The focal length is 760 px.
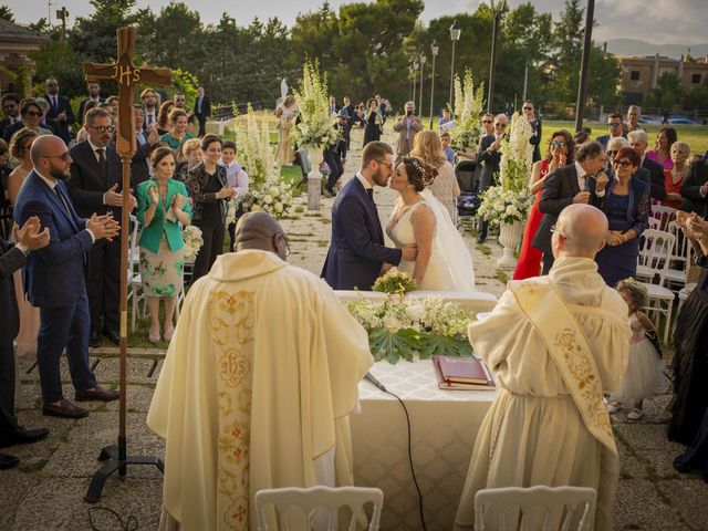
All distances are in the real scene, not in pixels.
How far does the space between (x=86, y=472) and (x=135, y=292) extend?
125 inches

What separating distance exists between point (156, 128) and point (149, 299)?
4145 mm

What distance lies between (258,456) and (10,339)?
2658mm

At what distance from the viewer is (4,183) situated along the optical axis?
803 centimetres

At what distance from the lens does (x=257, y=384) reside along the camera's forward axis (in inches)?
142

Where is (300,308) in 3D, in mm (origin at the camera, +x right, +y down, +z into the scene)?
(-251, 199, 3537)

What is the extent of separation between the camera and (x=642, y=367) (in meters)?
6.20

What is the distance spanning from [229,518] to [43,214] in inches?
114

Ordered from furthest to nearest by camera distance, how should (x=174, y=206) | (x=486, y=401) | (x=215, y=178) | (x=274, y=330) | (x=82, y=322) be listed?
(x=215, y=178), (x=174, y=206), (x=82, y=322), (x=486, y=401), (x=274, y=330)

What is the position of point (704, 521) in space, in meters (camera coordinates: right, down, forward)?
(2.19, 1.60, 4.73)

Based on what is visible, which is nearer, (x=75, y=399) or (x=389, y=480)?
(x=389, y=480)

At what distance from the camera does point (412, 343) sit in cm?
498

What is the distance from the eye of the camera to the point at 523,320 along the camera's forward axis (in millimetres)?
3678

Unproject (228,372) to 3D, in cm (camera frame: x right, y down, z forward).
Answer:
(-61, 52, 368)

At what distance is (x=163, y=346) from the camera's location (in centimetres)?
762

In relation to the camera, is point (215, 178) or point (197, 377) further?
point (215, 178)

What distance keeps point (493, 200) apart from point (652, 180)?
2297mm

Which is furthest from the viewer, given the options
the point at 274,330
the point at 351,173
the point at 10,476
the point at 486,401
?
the point at 351,173

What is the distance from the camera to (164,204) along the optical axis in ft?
24.5

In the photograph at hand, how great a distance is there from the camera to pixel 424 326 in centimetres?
518

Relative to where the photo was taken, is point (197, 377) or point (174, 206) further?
point (174, 206)

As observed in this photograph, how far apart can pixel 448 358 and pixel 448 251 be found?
5.76ft

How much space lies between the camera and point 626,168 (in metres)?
7.17
